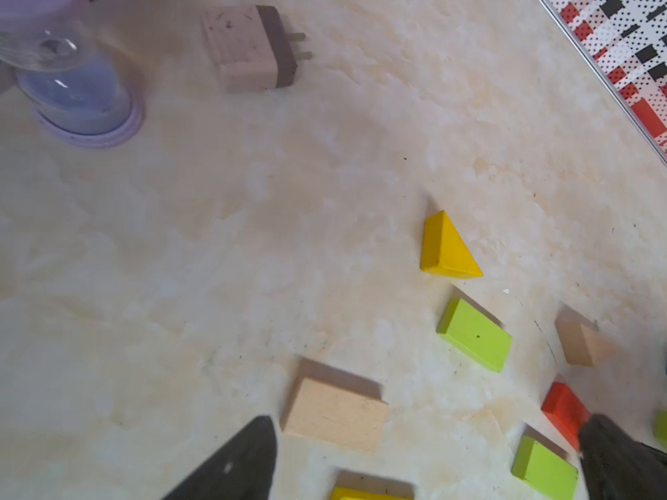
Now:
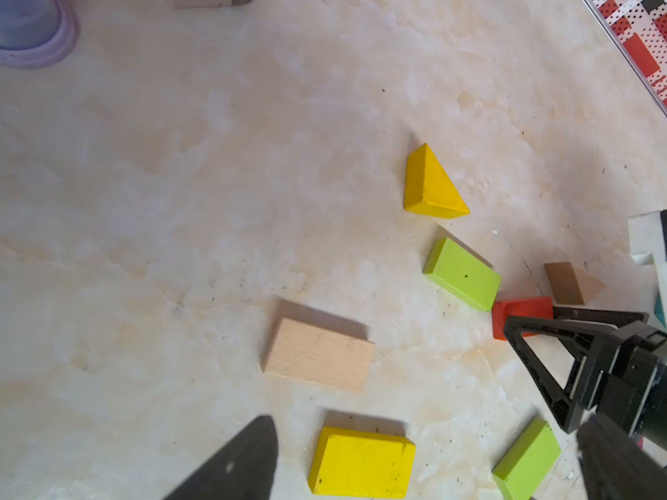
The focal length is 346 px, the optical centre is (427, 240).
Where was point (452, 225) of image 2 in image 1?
[465, 285]
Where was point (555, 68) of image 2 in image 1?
[566, 133]
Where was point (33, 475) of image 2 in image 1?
out of view
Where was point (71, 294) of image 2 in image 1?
[115, 352]
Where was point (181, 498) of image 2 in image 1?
on the gripper
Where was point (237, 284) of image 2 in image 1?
[263, 343]
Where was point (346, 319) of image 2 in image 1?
[361, 378]
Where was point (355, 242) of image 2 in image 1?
[374, 301]
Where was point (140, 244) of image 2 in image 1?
[179, 305]
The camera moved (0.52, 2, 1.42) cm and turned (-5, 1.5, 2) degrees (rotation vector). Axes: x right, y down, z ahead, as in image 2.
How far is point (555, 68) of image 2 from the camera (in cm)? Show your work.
Match in image 1: (566, 133)
Lens distortion: small, but non-square pixels can throw off triangulation
Depth by eye: about 37.2 cm
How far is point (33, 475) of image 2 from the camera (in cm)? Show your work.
Match in image 1: out of view, so can't triangulate
Depth by eye: about 14.9 cm
